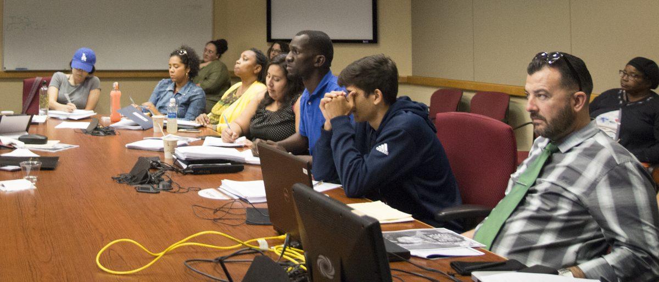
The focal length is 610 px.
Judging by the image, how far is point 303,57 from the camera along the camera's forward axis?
10.7ft

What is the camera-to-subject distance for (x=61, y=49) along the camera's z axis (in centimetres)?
679

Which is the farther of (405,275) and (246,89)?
(246,89)

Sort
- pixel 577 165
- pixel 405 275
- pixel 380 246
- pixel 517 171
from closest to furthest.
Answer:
pixel 380 246
pixel 405 275
pixel 577 165
pixel 517 171

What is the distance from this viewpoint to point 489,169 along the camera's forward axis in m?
2.32

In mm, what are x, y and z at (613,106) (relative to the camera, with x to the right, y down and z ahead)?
(2066, -252, 4438)

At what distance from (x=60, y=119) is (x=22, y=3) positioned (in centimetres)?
266

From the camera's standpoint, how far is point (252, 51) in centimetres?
437

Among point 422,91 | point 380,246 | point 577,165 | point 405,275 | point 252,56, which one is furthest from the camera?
point 422,91

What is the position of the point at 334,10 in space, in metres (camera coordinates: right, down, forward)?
(0.06, -1.61, 7.53)

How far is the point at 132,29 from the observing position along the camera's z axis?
23.1 feet

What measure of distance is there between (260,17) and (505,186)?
18.5ft

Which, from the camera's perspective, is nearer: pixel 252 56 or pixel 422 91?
pixel 252 56

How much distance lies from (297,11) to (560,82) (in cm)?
602

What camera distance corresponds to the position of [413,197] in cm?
229

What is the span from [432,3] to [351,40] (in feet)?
3.56

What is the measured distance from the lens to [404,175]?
7.41 feet

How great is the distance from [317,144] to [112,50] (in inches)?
203

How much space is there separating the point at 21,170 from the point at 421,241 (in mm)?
1862

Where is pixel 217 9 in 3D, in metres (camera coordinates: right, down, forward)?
(-1.35, -1.58, 7.35)

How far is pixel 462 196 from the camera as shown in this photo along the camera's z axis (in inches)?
95.4

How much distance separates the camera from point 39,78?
16.6 feet

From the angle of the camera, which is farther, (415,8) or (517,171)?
(415,8)
